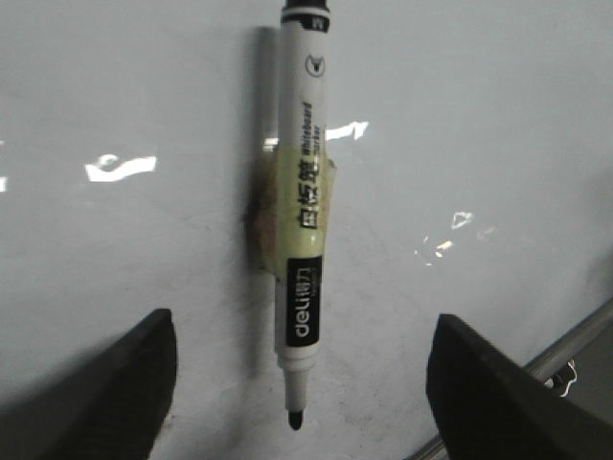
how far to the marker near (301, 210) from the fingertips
Approximately 1.6 inches
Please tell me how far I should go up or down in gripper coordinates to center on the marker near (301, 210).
0.9 inches up
